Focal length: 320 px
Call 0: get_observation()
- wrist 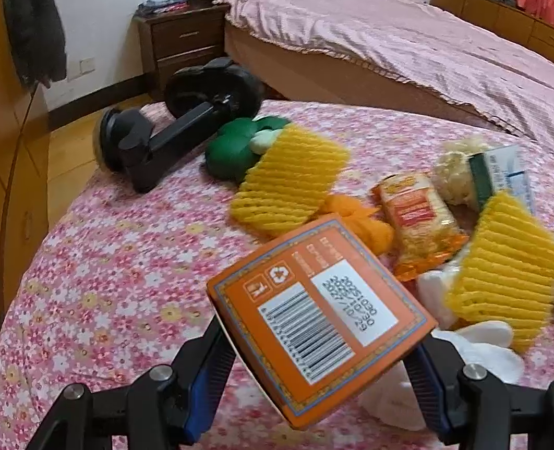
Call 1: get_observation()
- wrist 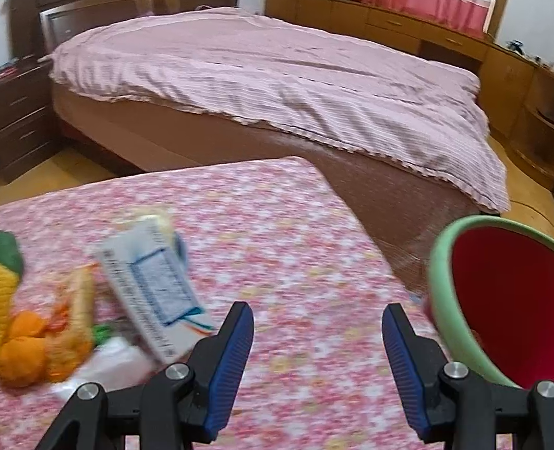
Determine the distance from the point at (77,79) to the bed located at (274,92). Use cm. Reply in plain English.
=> The distance of the point at (77,79) from the bed located at (274,92) is about 96.7 centimeters.
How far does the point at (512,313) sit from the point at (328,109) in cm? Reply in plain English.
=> From the point at (328,109) to the point at (512,313) it is 61.6 centimeters.
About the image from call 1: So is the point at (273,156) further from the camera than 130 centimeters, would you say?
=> nope
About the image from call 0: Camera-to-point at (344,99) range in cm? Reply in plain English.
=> Along the camera's viewing axis, the point at (344,99) is 102.1 centimeters out.
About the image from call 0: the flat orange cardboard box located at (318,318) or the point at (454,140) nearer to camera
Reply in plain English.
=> Of the flat orange cardboard box located at (318,318) and the point at (454,140), the lower depth value goes to the flat orange cardboard box located at (318,318).
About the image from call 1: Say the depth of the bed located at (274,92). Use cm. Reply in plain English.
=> Looking through the camera, the bed located at (274,92) is about 83.3 centimeters away.
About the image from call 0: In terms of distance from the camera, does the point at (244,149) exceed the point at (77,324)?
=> yep
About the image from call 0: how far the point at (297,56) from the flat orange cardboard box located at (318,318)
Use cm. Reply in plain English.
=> The point at (297,56) and the flat orange cardboard box located at (318,318) are 123.9 centimeters apart.
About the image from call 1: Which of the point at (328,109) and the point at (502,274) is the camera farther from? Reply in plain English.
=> Looking at the point at (328,109) and the point at (502,274), the one further back is the point at (328,109).
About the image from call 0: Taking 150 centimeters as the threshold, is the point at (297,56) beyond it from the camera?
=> nope
